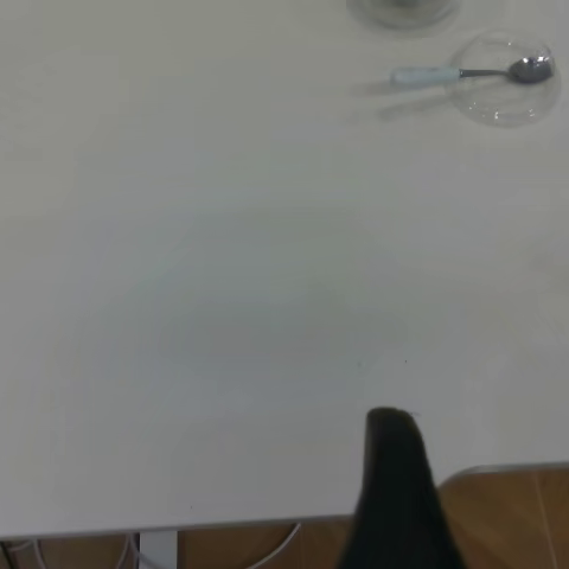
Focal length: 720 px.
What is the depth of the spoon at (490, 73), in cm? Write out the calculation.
Real size ≈ 12.8 cm
Opposite edges: (391, 82), (552, 68)
Size in the image = √((552 − 391)² + (82 − 68)²) = 162 px
Distance = focal length × real size / size in the image = 720 × 12.8 / 162 = 56.9 cm
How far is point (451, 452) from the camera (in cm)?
46.1
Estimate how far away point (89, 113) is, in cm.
58.3
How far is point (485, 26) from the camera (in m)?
0.609
